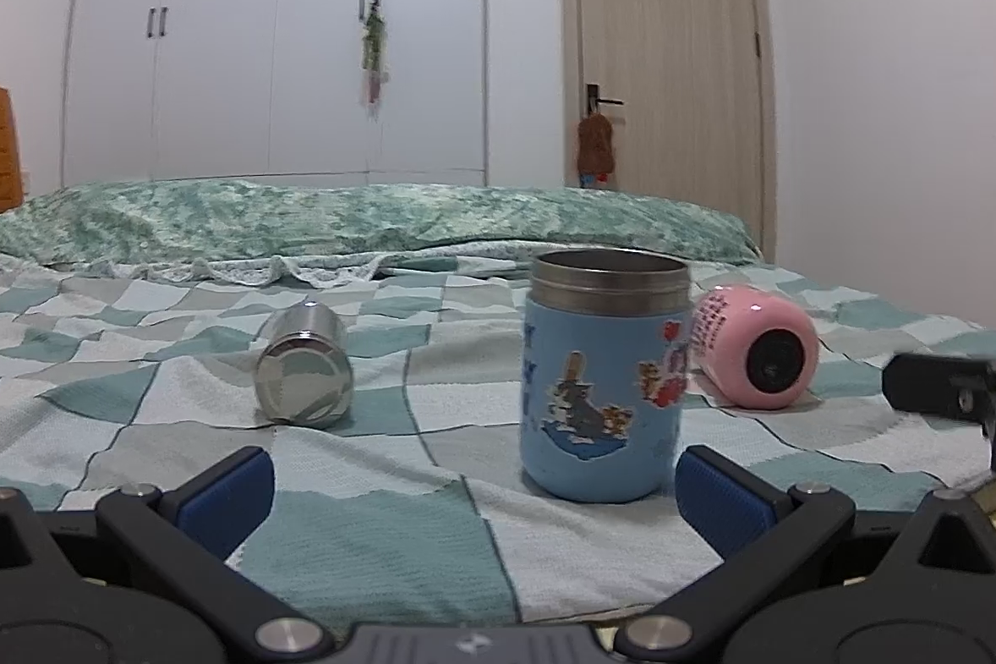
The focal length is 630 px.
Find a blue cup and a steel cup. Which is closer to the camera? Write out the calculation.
Blue cup: at (600, 387), depth ≈ 27.1 cm
Steel cup: at (304, 379), depth ≈ 38.2 cm
Compare the depths: 27.1 < 38.2
Answer: blue cup
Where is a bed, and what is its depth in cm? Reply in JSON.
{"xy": [57, 408], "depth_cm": 34.2}
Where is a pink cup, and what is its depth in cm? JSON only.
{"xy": [763, 345], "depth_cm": 39.7}
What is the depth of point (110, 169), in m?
2.176
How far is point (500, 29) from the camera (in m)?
2.255
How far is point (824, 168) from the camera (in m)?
2.132
